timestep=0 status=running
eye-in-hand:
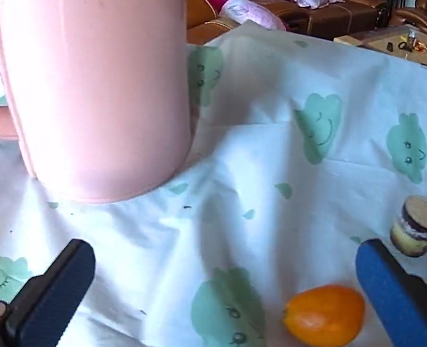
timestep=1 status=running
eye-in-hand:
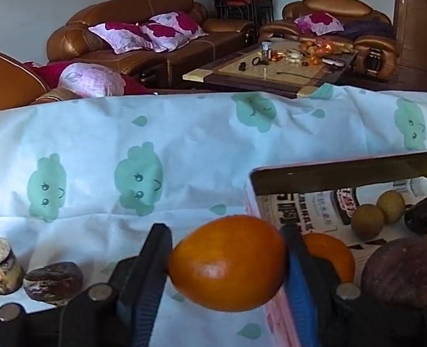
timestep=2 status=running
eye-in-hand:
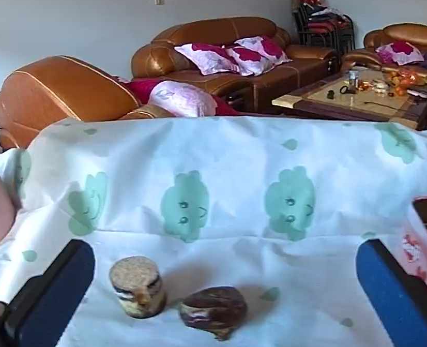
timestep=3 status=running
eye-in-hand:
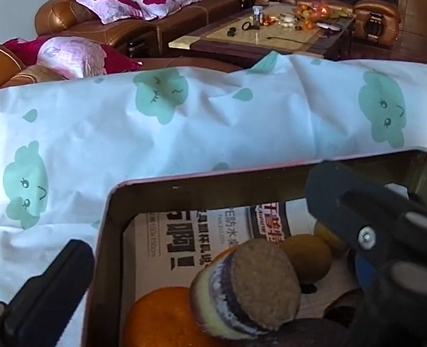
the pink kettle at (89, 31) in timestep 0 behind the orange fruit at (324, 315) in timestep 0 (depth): 2.0 cm.
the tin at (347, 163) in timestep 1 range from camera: 23.6 cm.
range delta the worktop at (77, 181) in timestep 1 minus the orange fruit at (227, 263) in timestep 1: 17.8 cm.
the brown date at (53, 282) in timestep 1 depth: 16.8 cm.
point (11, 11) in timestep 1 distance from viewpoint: 182.2 cm.
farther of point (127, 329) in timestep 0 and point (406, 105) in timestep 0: Point (406, 105) in timestep 0.
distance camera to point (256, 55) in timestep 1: 196.1 cm.
